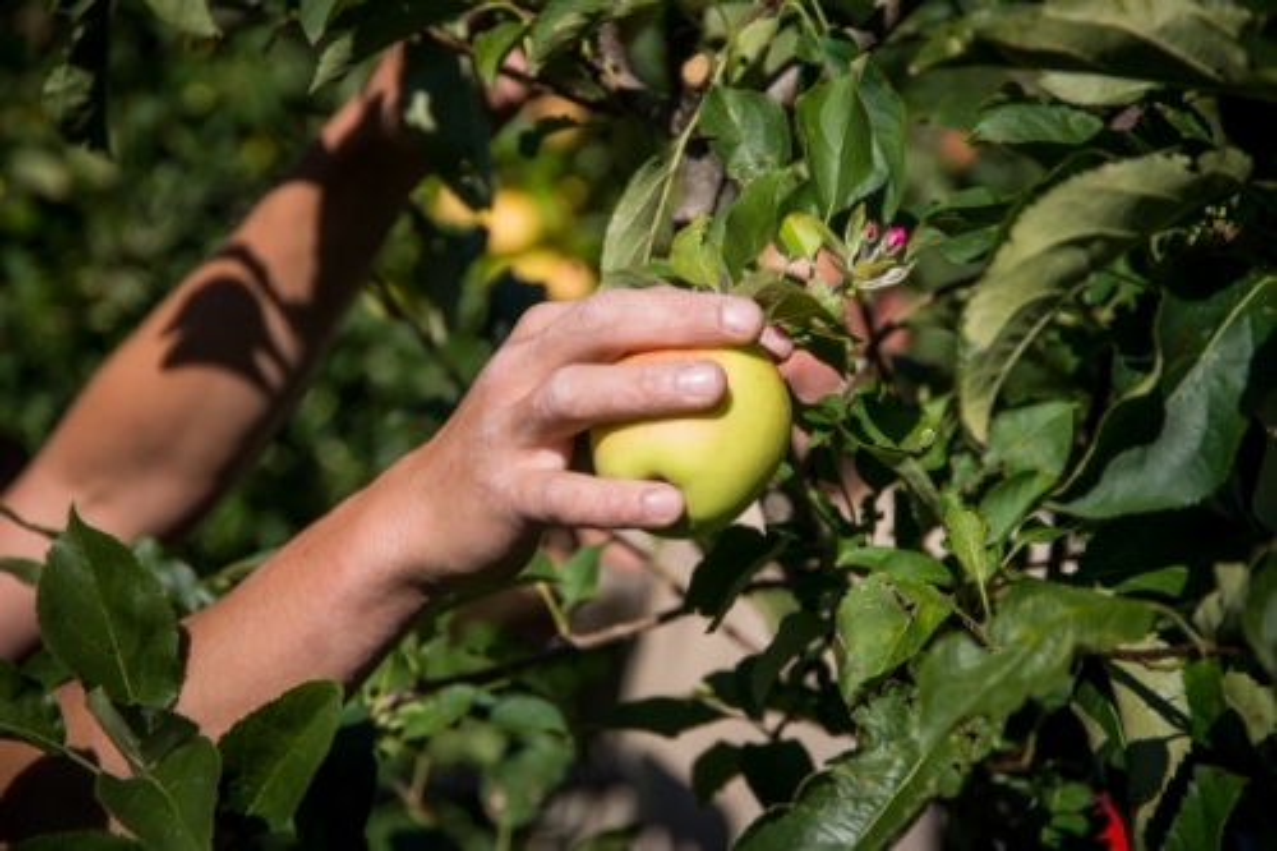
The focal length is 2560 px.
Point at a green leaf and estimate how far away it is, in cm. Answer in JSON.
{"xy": [1073, 256], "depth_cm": 79.0}
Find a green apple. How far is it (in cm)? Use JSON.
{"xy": [706, 440], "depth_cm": 91.4}
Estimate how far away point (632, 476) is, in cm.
93.0
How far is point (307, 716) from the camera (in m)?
0.962
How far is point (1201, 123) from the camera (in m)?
0.857
